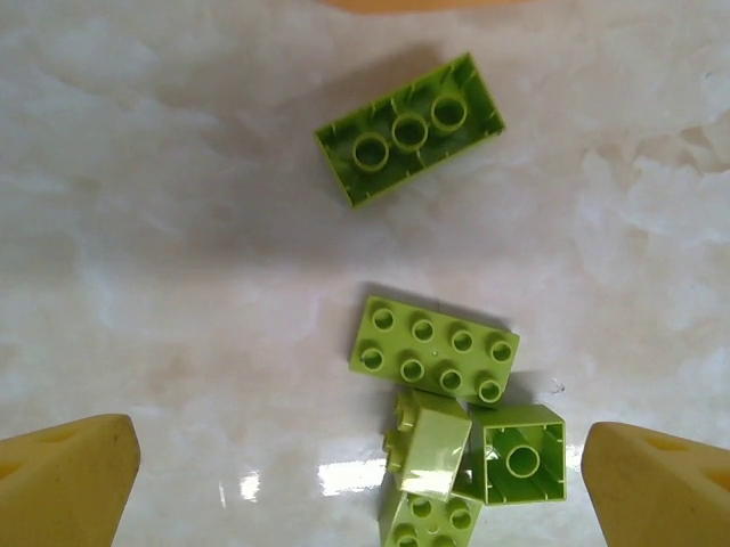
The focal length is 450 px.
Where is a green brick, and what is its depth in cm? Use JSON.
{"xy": [437, 116], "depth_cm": 17.0}
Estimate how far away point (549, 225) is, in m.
0.186
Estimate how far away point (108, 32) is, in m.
0.178
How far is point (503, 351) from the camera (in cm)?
17.7
